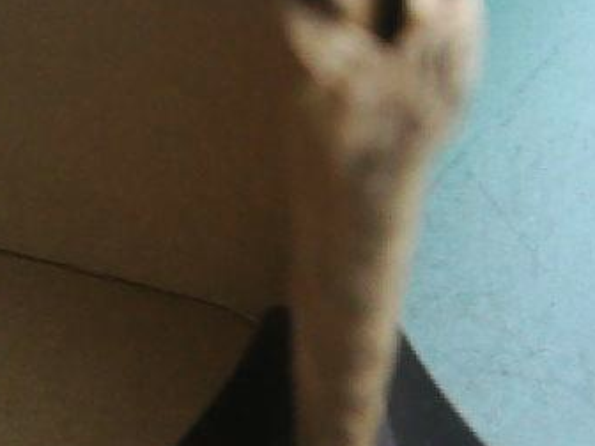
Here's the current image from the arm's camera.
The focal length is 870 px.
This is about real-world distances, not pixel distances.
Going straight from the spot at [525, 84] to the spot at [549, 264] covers 6 cm.
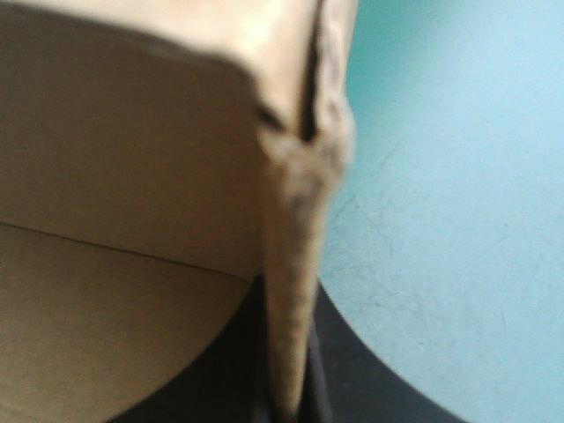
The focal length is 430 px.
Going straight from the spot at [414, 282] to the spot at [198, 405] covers 19 cm.
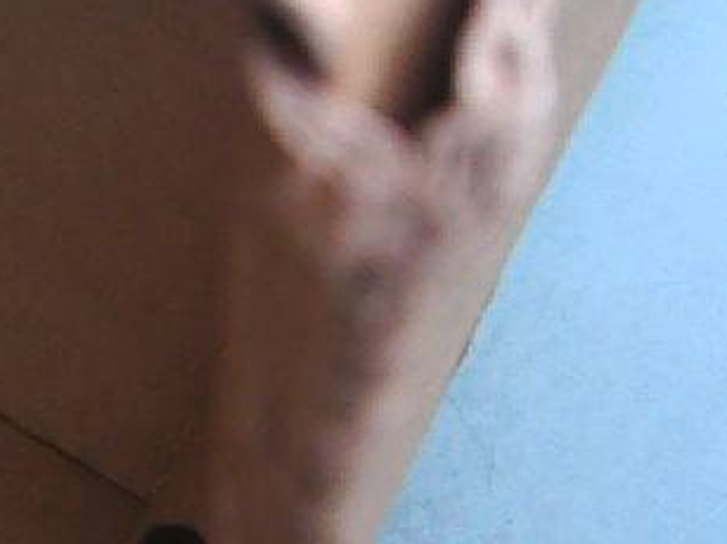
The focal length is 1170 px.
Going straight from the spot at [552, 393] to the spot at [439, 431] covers 3 cm.
